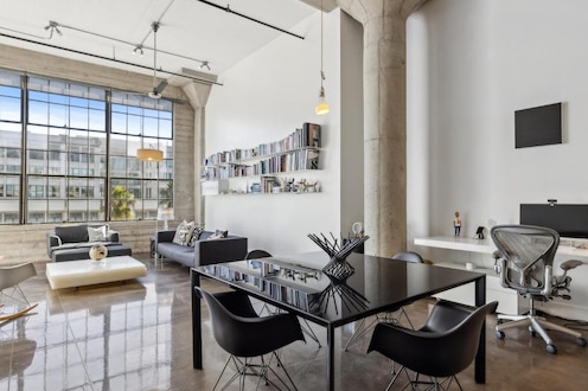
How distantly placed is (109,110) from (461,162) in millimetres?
7630

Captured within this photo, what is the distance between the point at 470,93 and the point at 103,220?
306 inches

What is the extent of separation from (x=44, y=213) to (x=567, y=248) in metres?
9.02

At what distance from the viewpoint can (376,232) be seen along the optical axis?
477 centimetres

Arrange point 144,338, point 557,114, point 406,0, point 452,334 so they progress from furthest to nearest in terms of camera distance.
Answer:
point 406,0
point 557,114
point 144,338
point 452,334

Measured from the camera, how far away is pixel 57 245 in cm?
671

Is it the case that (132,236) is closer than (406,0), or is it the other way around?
(406,0)

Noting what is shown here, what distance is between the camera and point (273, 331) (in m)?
2.02

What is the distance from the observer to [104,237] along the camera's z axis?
726 centimetres

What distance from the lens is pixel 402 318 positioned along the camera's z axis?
13.0 ft

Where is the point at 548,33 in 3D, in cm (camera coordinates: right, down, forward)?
(286, -181, 410)

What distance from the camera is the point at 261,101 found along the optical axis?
7.23 m

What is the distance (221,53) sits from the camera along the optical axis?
758 cm

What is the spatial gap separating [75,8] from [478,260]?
7.07 metres

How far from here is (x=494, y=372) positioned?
2.67 m

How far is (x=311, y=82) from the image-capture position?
19.9 feet

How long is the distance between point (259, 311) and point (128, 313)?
4.89ft

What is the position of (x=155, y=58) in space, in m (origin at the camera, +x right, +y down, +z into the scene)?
(-2.93, -2.89, 7.66)

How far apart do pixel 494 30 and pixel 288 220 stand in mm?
4100

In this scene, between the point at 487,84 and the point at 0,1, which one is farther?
the point at 0,1

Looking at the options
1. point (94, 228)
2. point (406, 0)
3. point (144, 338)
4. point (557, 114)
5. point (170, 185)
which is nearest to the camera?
point (144, 338)

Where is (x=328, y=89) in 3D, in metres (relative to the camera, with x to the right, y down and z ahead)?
(0.55, -1.67, 5.70)
